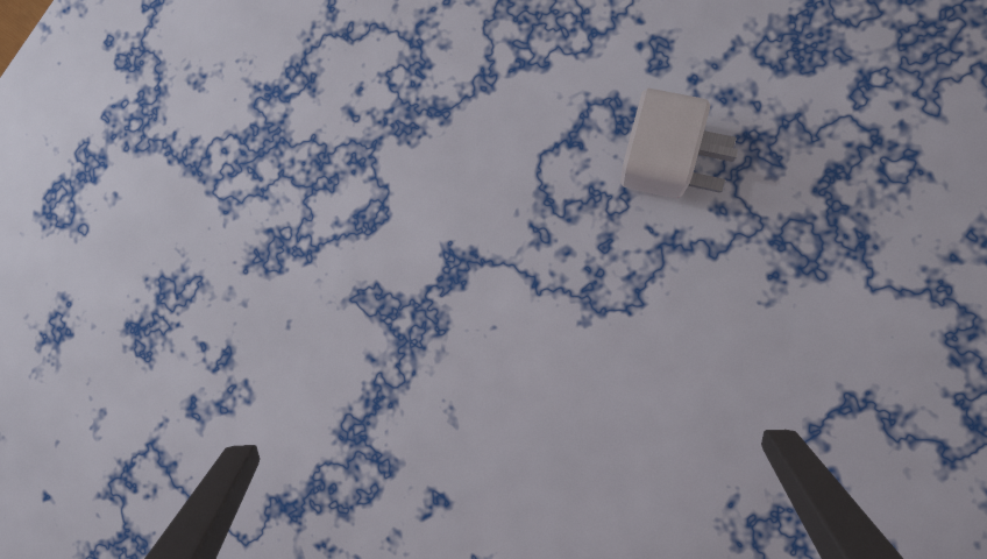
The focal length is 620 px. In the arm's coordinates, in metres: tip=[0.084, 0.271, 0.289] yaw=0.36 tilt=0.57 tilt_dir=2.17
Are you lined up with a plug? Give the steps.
Plug: at (673, 146)
Where the gripper would land: (566, 375)
Error right in the image ≈ 0.055 m
Error up in the image ≈ 0.107 m
Image right, in the arm's axes = (cos(yaw), sin(yaw)) = (cos(0.36), sin(0.36)) = (0.936, 0.352)
Image up, in the arm's axes = (-sin(yaw), cos(yaw)) = (-0.352, 0.936)
Move = error right × image right + error up × image up = 0.055 × (0.936, 0.352) + 0.107 × (-0.352, 0.936) = (0.014, 0.120) m
Target = tip + move = (0.084, 0.271) + (0.014, 0.120) = (0.098, 0.391) m
Distance to move = √(0.014² + 0.120²) = 0.121 m
Lined up (within 0.02 m)? 0.121 ≥ 0.02, so no
